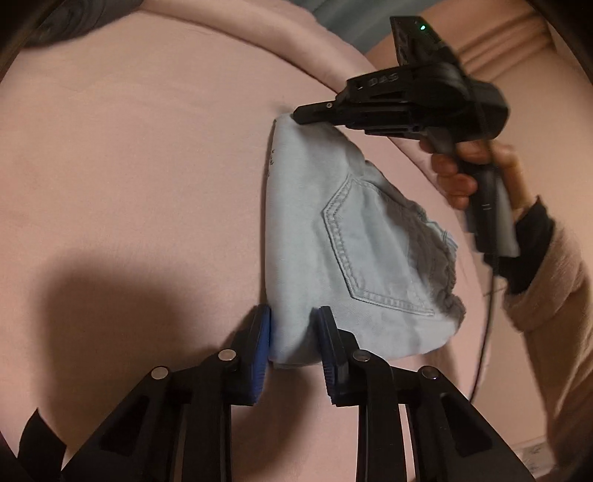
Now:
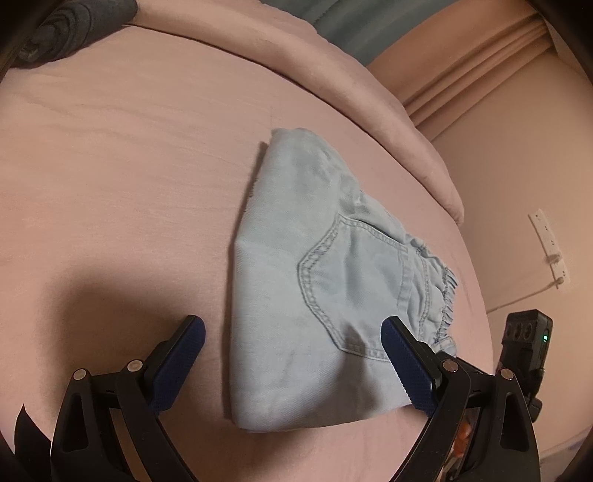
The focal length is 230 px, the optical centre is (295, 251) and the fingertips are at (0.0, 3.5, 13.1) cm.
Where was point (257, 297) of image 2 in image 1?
[289, 242]
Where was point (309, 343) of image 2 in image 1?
[337, 286]
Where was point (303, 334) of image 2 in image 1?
[331, 276]
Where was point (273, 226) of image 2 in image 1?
[297, 186]
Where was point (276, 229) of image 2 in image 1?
[300, 188]
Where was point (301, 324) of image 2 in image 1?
[329, 267]
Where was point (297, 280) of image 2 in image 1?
[324, 225]
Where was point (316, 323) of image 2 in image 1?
[341, 266]
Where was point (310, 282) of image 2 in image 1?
[337, 226]
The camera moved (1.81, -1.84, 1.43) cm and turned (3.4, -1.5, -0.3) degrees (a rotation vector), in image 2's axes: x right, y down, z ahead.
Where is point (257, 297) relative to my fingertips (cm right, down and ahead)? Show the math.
Same point in image 1: (289, 242)
Lens distortion: small
With the camera's turn undone = (289, 242) rotated by (-3.4, 1.5, 0.3) degrees = (295, 256)
Shift in y = 256 - 297 = -41 px
Pixels from centre = 256 - 251 = 5 px
Depth = (focal length * move down - pixels from centre * move ahead) / shift = (230 * (-1.84) - 5 * 1.43) / (-41) = (-423.2 - 7.15) / (-41) = -430.35 / (-41) = 10.5 cm
Right of the camera = (x - centre x) * depth / focal length = (257 - 295) * 10.5 / 230 = -1.7 cm
Down from the camera = (y - centre y) * depth / focal length = (297 - 251) * 10.5 / 230 = 2.1 cm
From the fingertips = (right, down, depth) - fingertips = (-1.7, 2.1, 10.5) - (0.0, 3.5, 13.1) = (-1.7, -1.4, -2.6) cm
Between the fingers? no
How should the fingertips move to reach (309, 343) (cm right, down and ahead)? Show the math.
Same point in image 1: (337, 286)
Lens distortion: too large to triangulate
Estimated depth: about 11.1 cm
Right of the camera: about 0.7 cm
Down from the camera: about 4.7 cm
From the fingertips = (right, down, depth) - fingertips = (0.7, 4.7, 11.1) - (0.0, 3.5, 13.1) = (0.7, 1.2, -2.0) cm
Between the fingers? yes
